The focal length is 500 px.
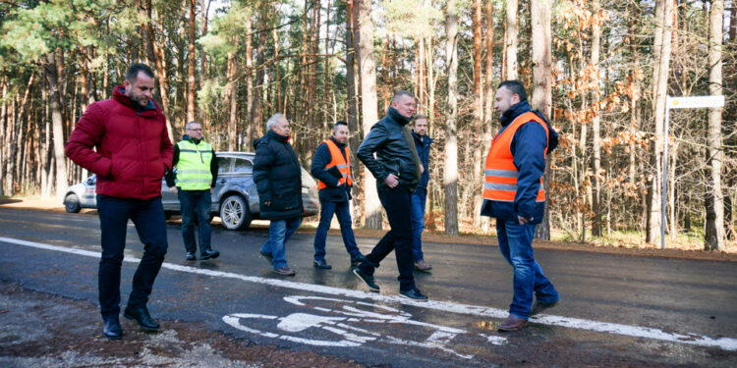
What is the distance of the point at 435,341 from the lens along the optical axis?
11.9 feet

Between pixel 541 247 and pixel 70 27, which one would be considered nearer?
pixel 541 247

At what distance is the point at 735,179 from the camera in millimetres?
16188

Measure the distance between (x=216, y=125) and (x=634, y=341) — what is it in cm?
4199

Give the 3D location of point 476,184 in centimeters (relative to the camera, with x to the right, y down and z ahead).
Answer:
(505, 5, 2359)

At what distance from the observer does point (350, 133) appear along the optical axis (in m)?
18.2

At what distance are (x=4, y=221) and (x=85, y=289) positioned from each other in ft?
29.9

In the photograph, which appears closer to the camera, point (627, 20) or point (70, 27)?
point (627, 20)

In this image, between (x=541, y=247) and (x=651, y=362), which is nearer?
(x=651, y=362)

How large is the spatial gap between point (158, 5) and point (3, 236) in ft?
47.5

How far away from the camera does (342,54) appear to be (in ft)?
59.4

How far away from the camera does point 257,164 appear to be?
19.8 ft

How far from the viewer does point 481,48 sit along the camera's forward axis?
948 inches

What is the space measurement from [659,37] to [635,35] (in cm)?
423

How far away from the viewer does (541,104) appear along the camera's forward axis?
36.8 feet

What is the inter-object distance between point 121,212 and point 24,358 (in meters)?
1.12

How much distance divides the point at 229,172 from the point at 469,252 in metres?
6.64

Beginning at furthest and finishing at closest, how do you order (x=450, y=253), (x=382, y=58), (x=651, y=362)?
(x=382, y=58)
(x=450, y=253)
(x=651, y=362)

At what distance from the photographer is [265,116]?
141 ft

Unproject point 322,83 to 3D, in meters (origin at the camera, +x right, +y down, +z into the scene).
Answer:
(-3.15, -6.91, 34.66)

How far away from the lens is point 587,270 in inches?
262

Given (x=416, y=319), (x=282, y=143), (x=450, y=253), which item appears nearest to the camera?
(x=416, y=319)

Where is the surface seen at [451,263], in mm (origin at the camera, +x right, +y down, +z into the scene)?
(1177, 1128, 7129)
